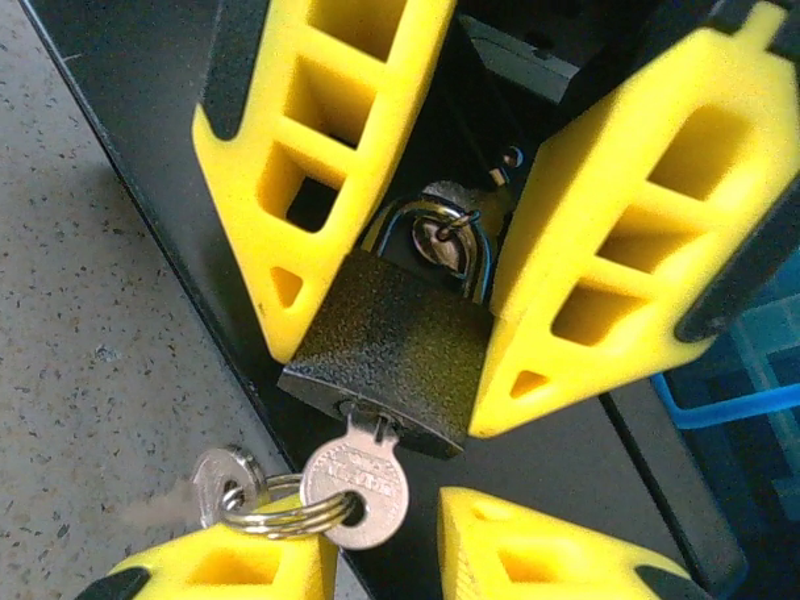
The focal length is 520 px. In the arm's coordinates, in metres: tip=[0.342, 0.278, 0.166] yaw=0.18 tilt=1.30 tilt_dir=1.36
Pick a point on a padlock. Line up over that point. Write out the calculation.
Padlock: pixel (384, 351)
Where the gripper would land: (10, 596)
Gap right in the image ≈ -0.021 m (measured parallel to the ground, though from here the point appears right of the landing spot)
Gap up in the image ≈ 0.017 m
Image right, in the arm's axes = (cos(yaw), sin(yaw)) = (cos(0.18), sin(0.18)) = (0.984, 0.179)
Image up, in the arm's axes = (-sin(yaw), cos(yaw)) = (-0.179, 0.984)
Move = gap right × image right + gap up × image up = -0.021 × (0.984, 0.179) + 0.017 × (-0.179, 0.984) = (-0.024, 0.013) m
Target = tip + move = (0.342, 0.278) + (-0.024, 0.013) = (0.318, 0.291) m
Distance to move = √((-0.024)² + 0.013²) = 0.027 m
Lined up before moving (within 0.02 m)? 0.027 ≥ 0.02, so no
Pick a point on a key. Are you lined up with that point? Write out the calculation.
Key: pixel (361, 490)
Where the gripper would land: (10, 596)
Gap right in the image ≈ -0.015 m (measured parallel to the ground, though from here the point appears right of the landing spot)
Gap up in the image ≈ -0.001 m
Image right, in the arm's axes = (cos(yaw), sin(yaw)) = (cos(0.18), sin(0.18)) = (0.984, 0.179)
Image up, in the arm's axes = (-sin(yaw), cos(yaw)) = (-0.179, 0.984)
Move = gap right × image right + gap up × image up = -0.015 × (0.984, 0.179) + (-0.001) × (-0.179, 0.984) = (-0.015, -0.004) m
Target = tip + move = (0.342, 0.278) + (-0.015, -0.004) = (0.327, 0.274) m
Distance to move = √((-0.015)² + (-0.004)²) = 0.016 m
Lined up (within 0.02 m)? 0.016 < 0.02, so yes
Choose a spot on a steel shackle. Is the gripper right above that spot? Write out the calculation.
Steel shackle: pixel (411, 224)
Where the gripper would land: (10, 596)
Gap right in the image ≈ -0.017 m (measured parallel to the ground, though from here the point appears right of the landing spot)
Gap up in the image ≈ 0.049 m
Image right, in the arm's axes = (cos(yaw), sin(yaw)) = (cos(0.18), sin(0.18)) = (0.984, 0.179)
Image up, in the arm's axes = (-sin(yaw), cos(yaw)) = (-0.179, 0.984)
Move = gap right × image right + gap up × image up = -0.017 × (0.984, 0.179) + 0.049 × (-0.179, 0.984) = (-0.025, 0.045) m
Target = tip + move = (0.342, 0.278) + (-0.025, 0.045) = (0.317, 0.323) m
Distance to move = √((-0.025)² + 0.045²) = 0.051 m
Lined up (within 0.02 m)? 0.051 ≥ 0.02, so no
